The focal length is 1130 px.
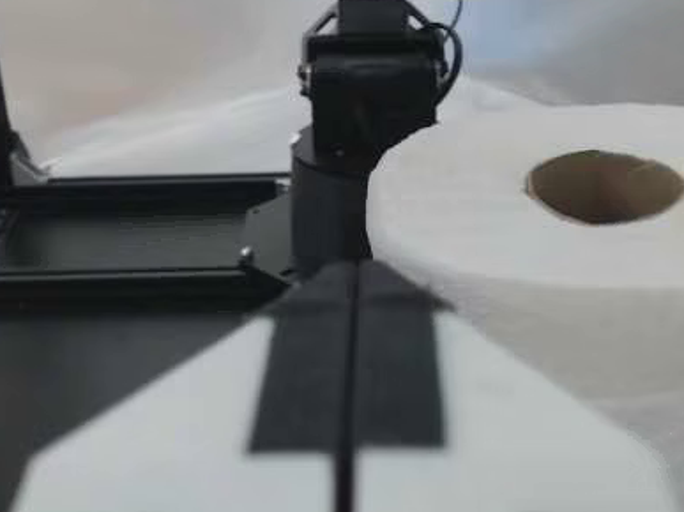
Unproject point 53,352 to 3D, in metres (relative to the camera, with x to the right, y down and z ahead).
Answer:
(-0.195, 0.065, 0.760)

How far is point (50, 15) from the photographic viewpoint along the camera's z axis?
101.7cm

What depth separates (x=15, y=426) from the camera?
679 mm

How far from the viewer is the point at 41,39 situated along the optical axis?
1024mm

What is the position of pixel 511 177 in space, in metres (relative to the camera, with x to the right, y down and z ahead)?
(0.046, -0.021, 0.307)

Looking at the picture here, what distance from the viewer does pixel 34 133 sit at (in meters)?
1.06

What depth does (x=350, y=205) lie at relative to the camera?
76.4 centimetres

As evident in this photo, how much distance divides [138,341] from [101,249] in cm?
16.7

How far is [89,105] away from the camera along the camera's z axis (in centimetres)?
106.6

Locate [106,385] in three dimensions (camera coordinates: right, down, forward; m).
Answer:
(-0.151, 0.083, 0.720)

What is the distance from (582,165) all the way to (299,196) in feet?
1.58

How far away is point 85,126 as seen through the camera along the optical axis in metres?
1.07

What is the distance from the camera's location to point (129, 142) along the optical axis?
108.7cm

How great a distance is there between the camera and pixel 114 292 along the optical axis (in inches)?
32.68
